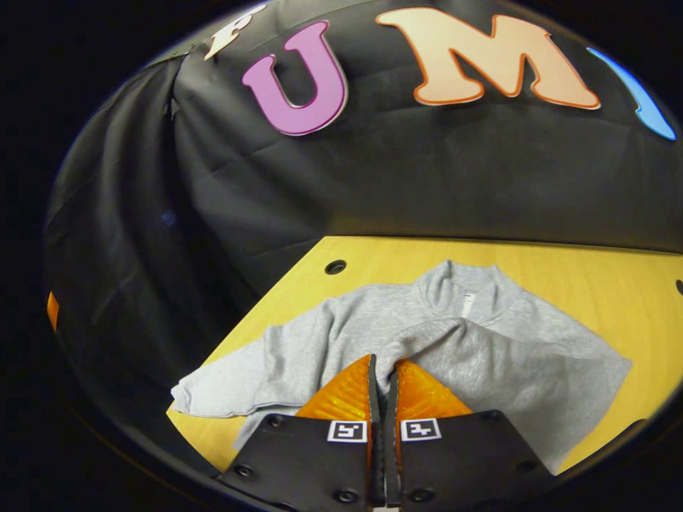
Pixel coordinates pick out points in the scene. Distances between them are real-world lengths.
**Question:** The point at (395,345) is how far from the point at (337,395)?
**Answer:** 5.9 centimetres

**Question:** How far off is the point at (343,151) from whoever took this picture?
**Answer:** 45.0 centimetres

**Question:** From the camera's point of view, is the point at (395,345) more than 7.4 centimetres away? True or false?
**Answer:** True

**Question:** Which is at less depth: the point at (437,226) or the point at (523,191)?
**Answer:** The point at (523,191)

**Question:** How far away does the point at (319,196) sit from the point where this was shot?
**Answer:** 56.7 centimetres

**Question:** From the camera, how far is the point at (337,395)?
**Answer:** 9.0 centimetres

**Question:** How far away does the point at (287,257) sit from the point where this was shot?
**Answer:** 73.2 centimetres

